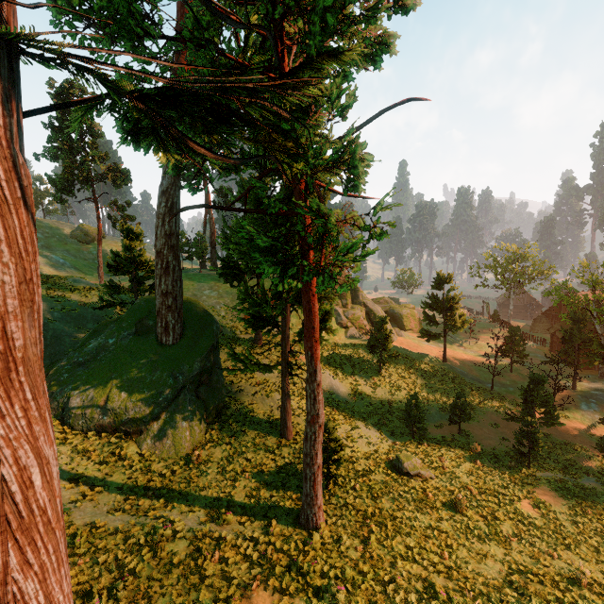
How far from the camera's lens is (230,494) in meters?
13.6

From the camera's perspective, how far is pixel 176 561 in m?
9.57

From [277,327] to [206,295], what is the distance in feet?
77.2

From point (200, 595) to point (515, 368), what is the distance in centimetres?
4458

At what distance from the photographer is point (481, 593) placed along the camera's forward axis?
10.3 metres

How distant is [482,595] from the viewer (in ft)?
33.7

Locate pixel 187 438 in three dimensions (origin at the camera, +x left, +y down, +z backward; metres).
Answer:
(5.95, 7.08, -15.67)

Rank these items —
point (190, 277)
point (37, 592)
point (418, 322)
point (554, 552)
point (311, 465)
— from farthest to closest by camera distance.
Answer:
1. point (418, 322)
2. point (190, 277)
3. point (554, 552)
4. point (311, 465)
5. point (37, 592)

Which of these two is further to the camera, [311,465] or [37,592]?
[311,465]

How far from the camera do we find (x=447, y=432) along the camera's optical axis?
25391 mm

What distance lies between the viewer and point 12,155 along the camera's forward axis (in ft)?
14.7

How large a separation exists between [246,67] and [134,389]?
15.1 meters

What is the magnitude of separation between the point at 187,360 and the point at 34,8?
15874 millimetres

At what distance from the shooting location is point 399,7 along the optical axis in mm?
8078

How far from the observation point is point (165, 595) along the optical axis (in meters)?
8.66

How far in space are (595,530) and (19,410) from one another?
950 inches

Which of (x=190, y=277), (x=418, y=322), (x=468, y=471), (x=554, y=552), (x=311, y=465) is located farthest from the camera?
(x=418, y=322)

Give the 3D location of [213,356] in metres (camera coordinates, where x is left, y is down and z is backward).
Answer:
(5.65, 3.47, -19.33)

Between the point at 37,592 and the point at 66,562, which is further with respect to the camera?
the point at 66,562

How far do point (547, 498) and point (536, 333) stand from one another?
47.9 m

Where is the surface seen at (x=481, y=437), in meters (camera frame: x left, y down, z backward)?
(-14.98, 11.28, -25.16)

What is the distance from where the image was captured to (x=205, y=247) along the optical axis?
4672cm

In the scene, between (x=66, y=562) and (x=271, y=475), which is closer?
(x=66, y=562)
